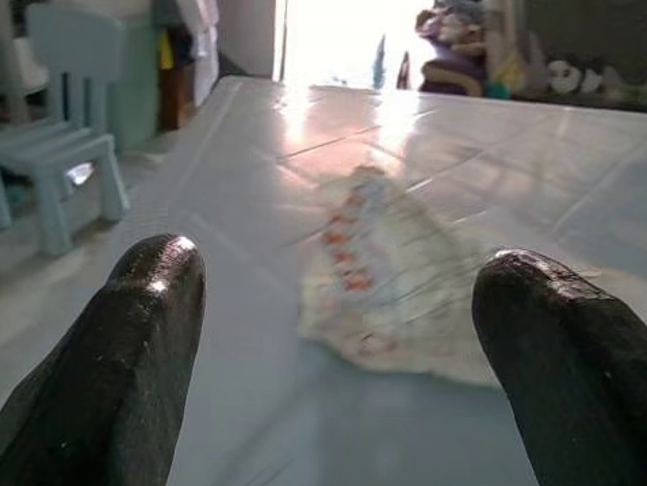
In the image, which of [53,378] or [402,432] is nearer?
[53,378]

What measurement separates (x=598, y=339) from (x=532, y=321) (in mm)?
13

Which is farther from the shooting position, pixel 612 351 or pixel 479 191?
pixel 479 191

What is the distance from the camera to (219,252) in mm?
328

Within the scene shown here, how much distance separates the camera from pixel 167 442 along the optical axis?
0.079 metres

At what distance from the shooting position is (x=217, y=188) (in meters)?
0.411

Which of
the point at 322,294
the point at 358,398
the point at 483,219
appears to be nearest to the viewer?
the point at 358,398

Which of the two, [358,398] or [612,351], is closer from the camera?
[612,351]

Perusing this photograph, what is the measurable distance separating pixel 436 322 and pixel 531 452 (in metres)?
0.180

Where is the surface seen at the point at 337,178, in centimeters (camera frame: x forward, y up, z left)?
(45.4, 5.4, -1.2)

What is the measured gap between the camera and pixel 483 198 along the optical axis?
1.466ft

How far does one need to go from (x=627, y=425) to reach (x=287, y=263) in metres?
0.266

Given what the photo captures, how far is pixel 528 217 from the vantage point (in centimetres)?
42.2

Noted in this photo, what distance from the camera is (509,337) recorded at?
0.305ft

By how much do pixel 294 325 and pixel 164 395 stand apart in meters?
0.201

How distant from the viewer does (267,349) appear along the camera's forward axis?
258 millimetres

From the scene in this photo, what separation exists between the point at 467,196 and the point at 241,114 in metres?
0.258

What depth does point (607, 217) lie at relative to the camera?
43.6 centimetres

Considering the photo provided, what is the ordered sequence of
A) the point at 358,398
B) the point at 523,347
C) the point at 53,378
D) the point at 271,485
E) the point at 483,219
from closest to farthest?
the point at 53,378
the point at 523,347
the point at 271,485
the point at 358,398
the point at 483,219

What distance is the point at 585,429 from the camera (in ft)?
0.234

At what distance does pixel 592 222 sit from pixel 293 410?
0.304 m

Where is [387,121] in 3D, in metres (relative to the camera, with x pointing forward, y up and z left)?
(0.603, 0.135, -0.070)

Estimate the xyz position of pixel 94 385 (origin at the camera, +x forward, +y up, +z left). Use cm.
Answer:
(6.2, -1.6, 2.6)
